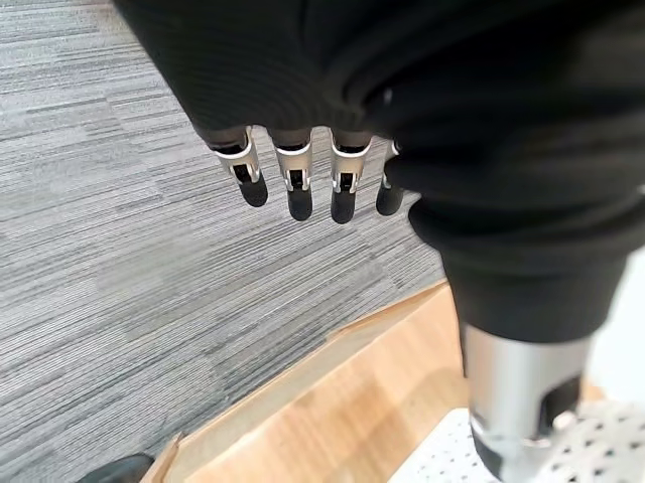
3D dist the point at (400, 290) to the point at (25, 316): 72.0 cm
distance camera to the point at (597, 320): 6.0 cm
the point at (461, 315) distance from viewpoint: 7.4 cm
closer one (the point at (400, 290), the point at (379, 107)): The point at (379, 107)
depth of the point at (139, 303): 57.6 cm
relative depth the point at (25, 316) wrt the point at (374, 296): -23.4 cm
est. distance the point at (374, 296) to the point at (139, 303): 48.3 cm
